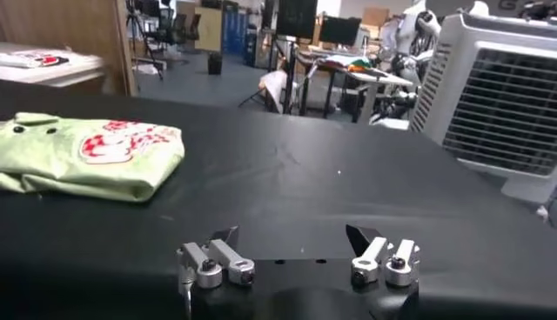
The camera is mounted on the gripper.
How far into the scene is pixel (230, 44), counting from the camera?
Somewhere near 721.5 cm.
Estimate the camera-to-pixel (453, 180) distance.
Roughly 55.4 cm from the viewpoint.
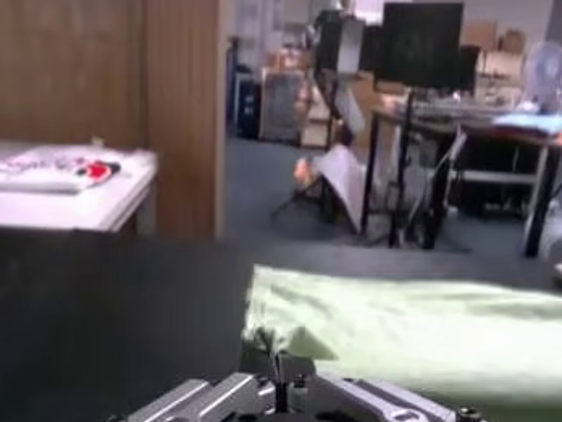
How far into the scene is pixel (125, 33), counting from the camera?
Somewhere near 134.2 cm.
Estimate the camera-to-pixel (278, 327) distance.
Roughly 42.6 cm from the viewpoint.
